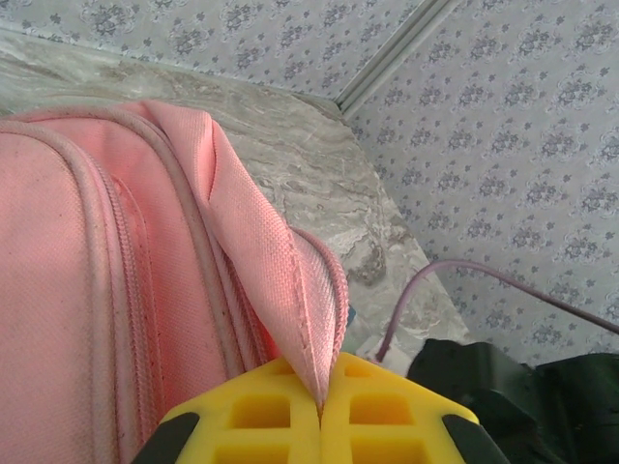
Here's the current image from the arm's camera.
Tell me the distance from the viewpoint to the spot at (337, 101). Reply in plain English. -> From where the picture was taken, the spot at (337, 101) is about 91.5 cm away.
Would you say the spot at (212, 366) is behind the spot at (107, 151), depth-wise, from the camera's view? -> no
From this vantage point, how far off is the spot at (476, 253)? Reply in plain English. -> The spot at (476, 253) has a depth from the camera of 77.2 cm.
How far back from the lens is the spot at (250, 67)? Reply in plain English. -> The photo places the spot at (250, 67) at a depth of 69.4 cm.
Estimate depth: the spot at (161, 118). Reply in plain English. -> From where the picture was taken, the spot at (161, 118) is about 12.6 cm away.
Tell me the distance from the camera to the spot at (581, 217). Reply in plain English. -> Seen from the camera, the spot at (581, 217) lies at a depth of 64.6 cm.
